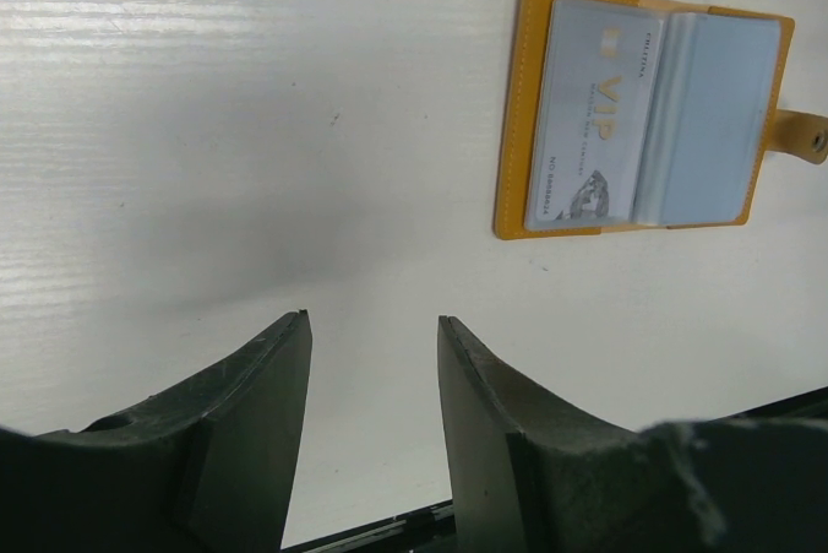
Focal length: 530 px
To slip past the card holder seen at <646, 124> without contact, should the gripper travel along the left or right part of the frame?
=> left
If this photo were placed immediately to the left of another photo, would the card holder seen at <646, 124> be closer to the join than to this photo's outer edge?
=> yes
